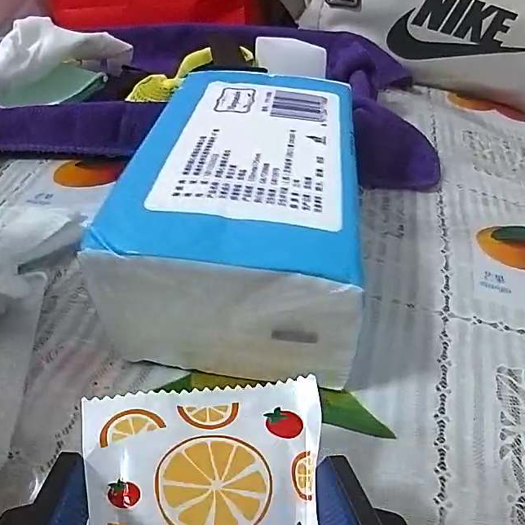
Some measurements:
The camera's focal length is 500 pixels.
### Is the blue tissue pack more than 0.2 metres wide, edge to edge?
Nope

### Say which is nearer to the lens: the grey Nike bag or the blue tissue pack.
The blue tissue pack

